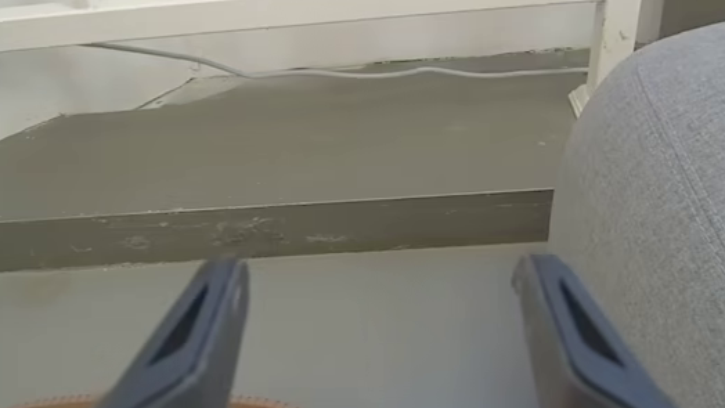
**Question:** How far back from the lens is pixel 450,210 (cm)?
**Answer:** ~74.7 cm.

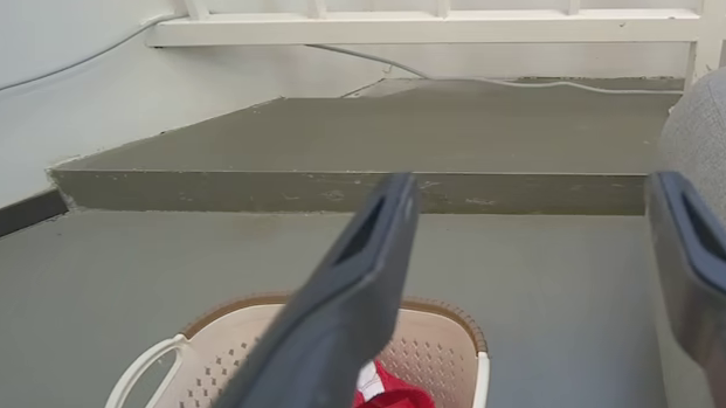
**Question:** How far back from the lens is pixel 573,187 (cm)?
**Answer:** ~78.9 cm.

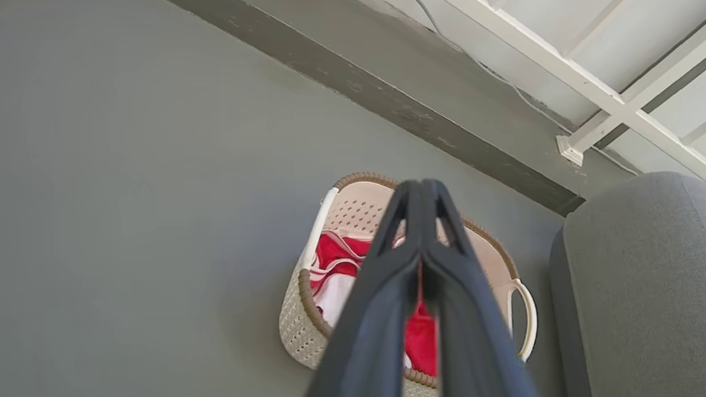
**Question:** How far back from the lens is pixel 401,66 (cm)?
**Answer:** ~85.3 cm.

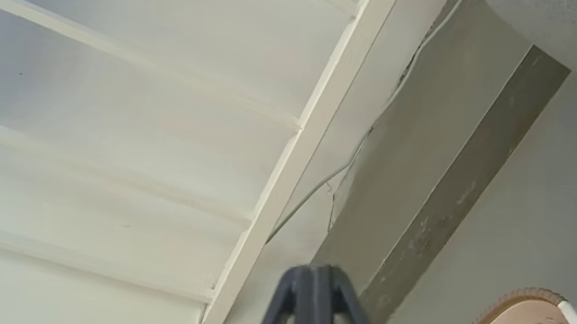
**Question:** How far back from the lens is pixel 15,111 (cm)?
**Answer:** ~101.1 cm.

